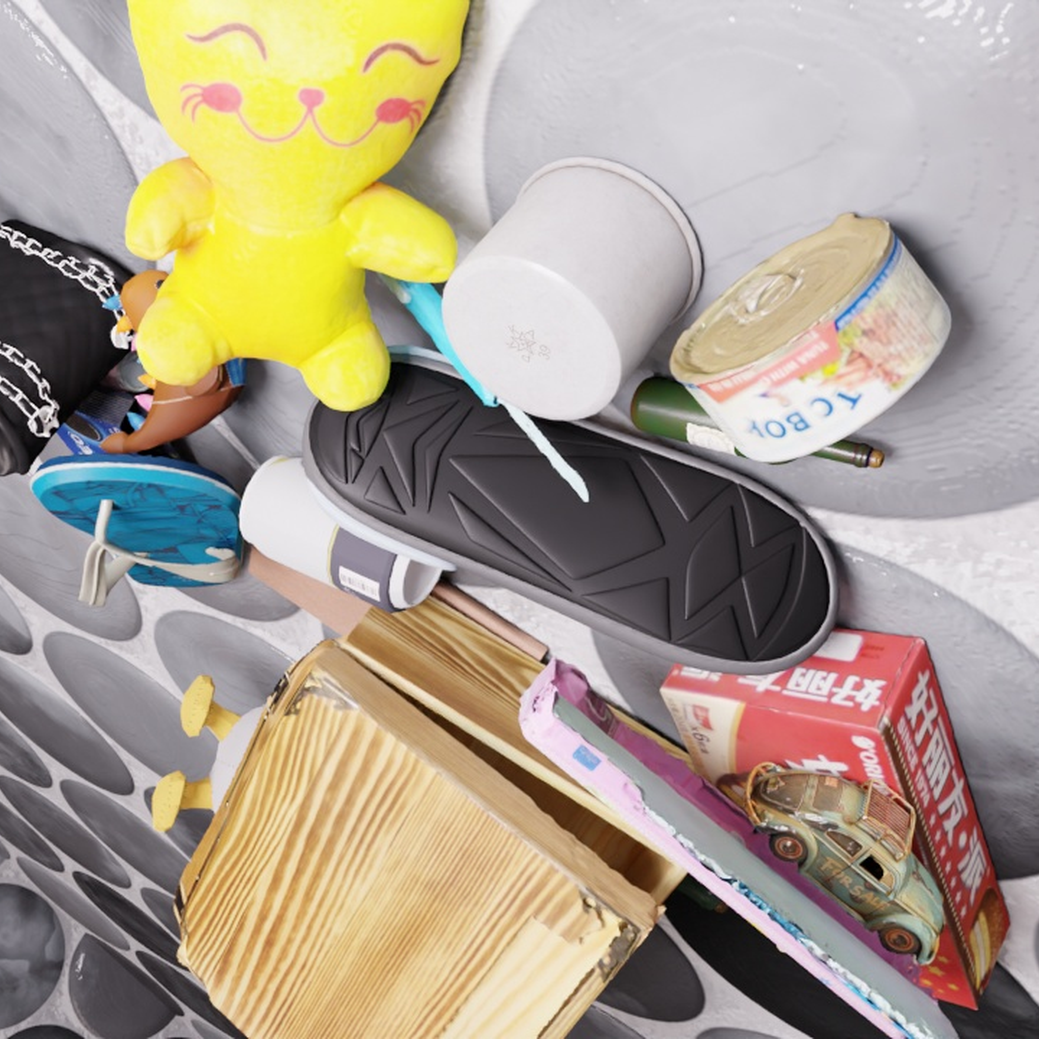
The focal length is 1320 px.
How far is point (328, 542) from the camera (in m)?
0.753
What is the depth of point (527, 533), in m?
0.610
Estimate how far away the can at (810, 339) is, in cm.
46.5
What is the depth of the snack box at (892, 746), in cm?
68.8
